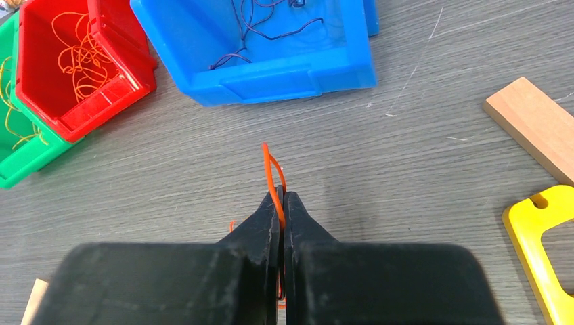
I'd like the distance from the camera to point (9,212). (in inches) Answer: 15.4 inches.
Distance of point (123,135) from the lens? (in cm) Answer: 33.8 centimetres.
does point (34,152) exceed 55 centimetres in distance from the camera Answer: No.
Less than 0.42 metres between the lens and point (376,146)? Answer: Yes.
